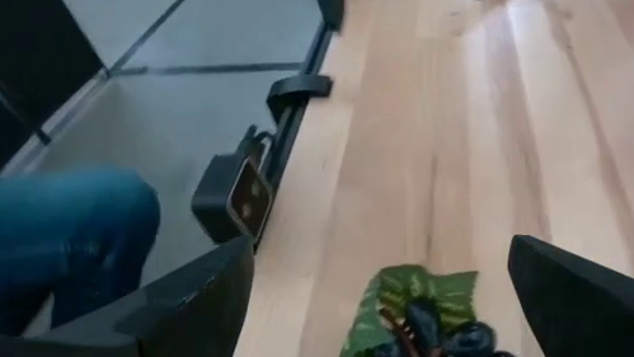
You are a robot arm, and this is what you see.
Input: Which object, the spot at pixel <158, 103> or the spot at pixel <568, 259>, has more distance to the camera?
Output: the spot at pixel <158, 103>
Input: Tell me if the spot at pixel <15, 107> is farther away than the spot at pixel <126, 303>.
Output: yes
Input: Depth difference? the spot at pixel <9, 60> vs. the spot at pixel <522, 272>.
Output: 65.5 in
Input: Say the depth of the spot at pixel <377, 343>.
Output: 6.6 in
